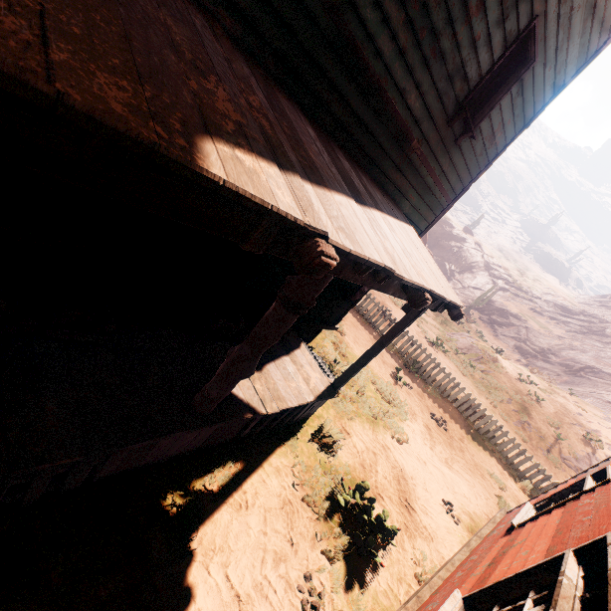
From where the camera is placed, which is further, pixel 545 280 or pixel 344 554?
pixel 545 280

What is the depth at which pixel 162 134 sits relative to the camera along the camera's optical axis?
1018mm

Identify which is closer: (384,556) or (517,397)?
(384,556)

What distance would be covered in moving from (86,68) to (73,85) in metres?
0.13

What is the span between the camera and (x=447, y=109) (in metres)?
4.89

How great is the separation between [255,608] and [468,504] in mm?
6396

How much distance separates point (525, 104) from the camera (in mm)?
5921

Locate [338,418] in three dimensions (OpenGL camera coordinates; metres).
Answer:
(0.76, -2.57, -7.21)

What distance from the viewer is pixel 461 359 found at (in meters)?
19.4

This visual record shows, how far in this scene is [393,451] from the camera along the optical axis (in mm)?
7694

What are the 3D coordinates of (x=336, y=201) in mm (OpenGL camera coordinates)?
(232, 770, -2366)

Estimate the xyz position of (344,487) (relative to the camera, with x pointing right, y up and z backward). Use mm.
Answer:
(664, -3059, -5332)

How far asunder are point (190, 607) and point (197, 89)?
4.36 m

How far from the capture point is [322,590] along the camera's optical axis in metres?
4.07

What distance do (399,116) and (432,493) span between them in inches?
306

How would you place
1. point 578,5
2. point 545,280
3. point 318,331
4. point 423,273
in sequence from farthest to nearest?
1. point 545,280
2. point 318,331
3. point 578,5
4. point 423,273

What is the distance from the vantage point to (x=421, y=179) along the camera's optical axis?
589 centimetres

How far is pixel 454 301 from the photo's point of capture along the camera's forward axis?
4429 mm

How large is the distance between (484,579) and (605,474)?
365cm

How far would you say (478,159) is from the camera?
6413mm

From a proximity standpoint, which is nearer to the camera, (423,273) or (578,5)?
(423,273)

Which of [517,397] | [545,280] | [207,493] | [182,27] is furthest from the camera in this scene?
[545,280]

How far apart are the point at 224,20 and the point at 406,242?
9.25 ft
